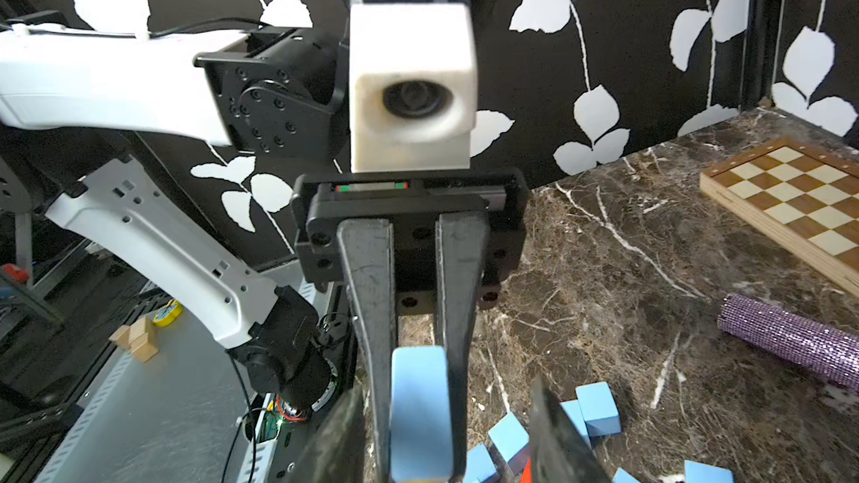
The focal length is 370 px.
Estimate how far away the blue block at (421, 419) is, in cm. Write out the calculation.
Physical size: about 1.7 cm
Edge pixels: (390, 419), (450, 419)
Size in the image = 450 - 390 = 60 px
Distance = focal length * physical size / size in the image = 370 * 1.7 / 60 = 10.5 cm
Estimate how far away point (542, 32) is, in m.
0.58
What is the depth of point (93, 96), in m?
0.23
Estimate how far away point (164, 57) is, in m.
0.21
